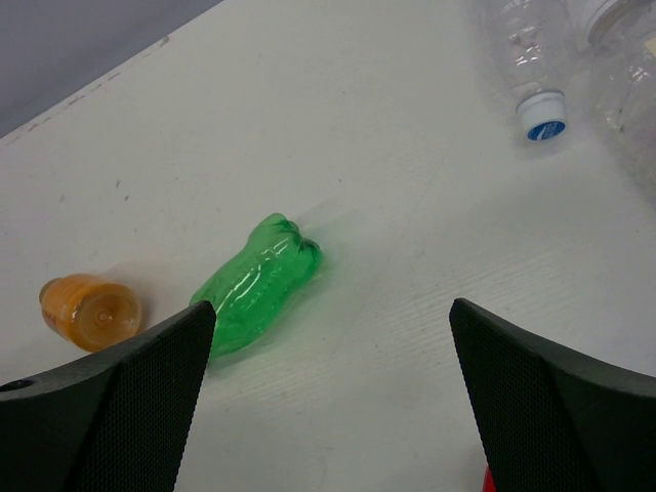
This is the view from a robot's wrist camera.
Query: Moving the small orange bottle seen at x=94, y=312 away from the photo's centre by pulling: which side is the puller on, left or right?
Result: Left
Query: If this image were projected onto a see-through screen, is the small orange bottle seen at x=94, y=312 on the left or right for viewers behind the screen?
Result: Right
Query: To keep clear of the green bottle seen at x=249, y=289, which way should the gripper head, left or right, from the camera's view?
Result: Right
